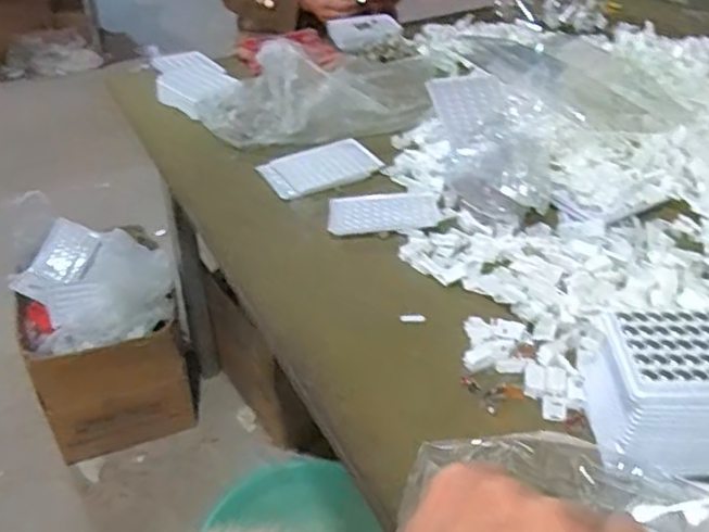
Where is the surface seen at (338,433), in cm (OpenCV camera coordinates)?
(-1.3, 13.9, 57.1)

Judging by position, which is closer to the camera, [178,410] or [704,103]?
[704,103]

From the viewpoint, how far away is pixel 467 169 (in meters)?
0.798

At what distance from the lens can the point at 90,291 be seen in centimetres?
137.8

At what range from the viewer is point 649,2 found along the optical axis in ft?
5.182

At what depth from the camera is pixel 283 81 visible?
1021 mm

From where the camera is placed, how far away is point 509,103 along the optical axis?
0.835 m

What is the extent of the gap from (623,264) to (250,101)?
626mm

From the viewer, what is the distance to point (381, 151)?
100.7 centimetres

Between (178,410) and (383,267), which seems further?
(178,410)

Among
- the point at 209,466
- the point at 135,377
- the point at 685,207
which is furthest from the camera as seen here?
the point at 209,466

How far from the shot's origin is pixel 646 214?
2.703ft

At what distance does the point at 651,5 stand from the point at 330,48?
795 mm

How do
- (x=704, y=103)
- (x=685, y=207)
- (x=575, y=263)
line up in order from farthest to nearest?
1. (x=704, y=103)
2. (x=685, y=207)
3. (x=575, y=263)

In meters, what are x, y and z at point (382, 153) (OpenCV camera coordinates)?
(0.041, -0.163, 1.004)

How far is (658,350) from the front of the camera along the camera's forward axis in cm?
51.4

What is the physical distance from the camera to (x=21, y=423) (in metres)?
1.507

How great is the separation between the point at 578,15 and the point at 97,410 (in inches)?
49.36

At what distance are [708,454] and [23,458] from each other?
1.353 meters

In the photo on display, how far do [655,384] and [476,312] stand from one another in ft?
0.741

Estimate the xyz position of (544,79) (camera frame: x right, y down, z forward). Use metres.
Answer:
(0.222, -0.218, 0.809)

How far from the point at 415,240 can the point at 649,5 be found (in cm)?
113.9

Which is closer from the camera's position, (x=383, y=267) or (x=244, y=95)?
(x=383, y=267)
